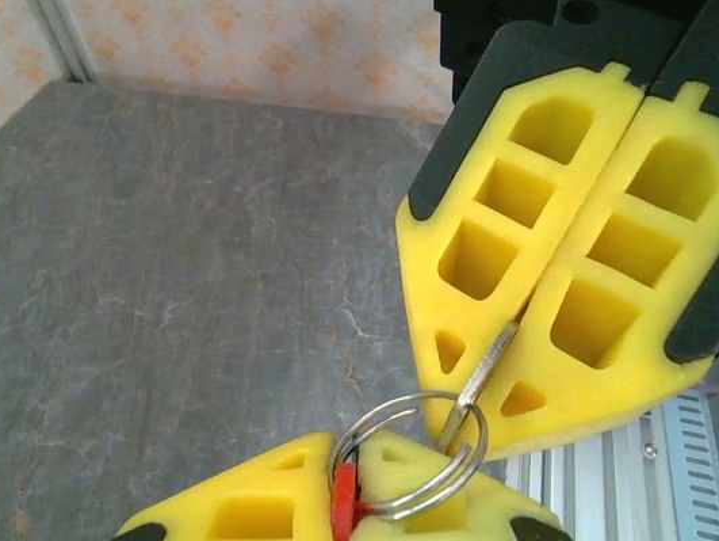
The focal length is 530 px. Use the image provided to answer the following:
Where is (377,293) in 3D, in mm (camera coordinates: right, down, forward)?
(17, 23, 532)

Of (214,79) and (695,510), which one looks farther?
(214,79)

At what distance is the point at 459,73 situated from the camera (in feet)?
0.46

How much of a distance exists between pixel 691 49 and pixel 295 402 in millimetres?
422

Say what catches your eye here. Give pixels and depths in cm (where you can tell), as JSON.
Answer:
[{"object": "small silvery key", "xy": [485, 370], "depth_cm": 8.0}, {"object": "keyring", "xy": [345, 510]}]

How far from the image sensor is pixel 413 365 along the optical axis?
0.48 m

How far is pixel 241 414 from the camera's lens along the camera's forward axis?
0.45 meters

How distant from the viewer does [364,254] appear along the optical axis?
0.56 meters

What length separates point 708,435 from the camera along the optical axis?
438 mm

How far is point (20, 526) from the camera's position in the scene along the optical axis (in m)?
0.40

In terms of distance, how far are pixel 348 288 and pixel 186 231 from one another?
0.655ft

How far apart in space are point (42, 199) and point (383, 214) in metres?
0.41

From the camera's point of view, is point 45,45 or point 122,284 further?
point 45,45

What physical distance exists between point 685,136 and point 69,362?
1.735ft

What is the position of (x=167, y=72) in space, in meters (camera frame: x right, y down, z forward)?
(-0.298, -0.306, 0.808)

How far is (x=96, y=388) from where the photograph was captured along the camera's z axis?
0.47 metres

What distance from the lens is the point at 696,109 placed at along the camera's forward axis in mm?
77

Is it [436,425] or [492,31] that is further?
[492,31]
